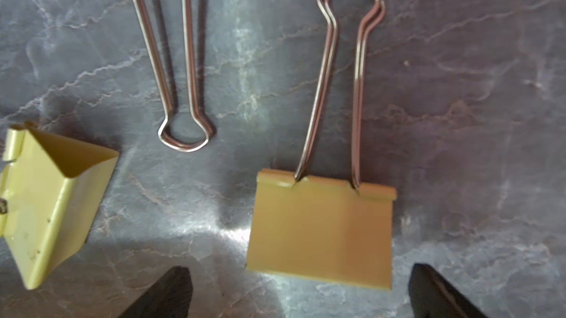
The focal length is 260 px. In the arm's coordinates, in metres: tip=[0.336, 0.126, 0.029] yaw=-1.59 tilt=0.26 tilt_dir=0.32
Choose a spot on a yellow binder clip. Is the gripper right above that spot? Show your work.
Yellow binder clip: pixel (322, 221)
Going straight down, the gripper lands at: (302, 248)
Error right in the picture ≈ 0.009 m
Error up in the picture ≈ 0.023 m
Picture right, in the arm's axes = (cos(yaw), sin(yaw)) = (cos(-1.59), sin(-1.59)) = (-0.019, -1.000)
Picture up, in the arm's axes = (-sin(yaw), cos(yaw)) = (1.000, -0.019)
Move = error right × picture right + error up × picture up = 0.009 × (-0.019, -1.000) + 0.023 × (1.000, -0.019) = (0.023, -0.009) m
New position = tip + move = (0.336, 0.126) + (0.023, -0.009) = (0.359, 0.117) m
Length of the move = √(0.023² + (-0.009)²) = 0.025 m
Lined up (within 0.02 m)? 0.025 ≥ 0.02, so no
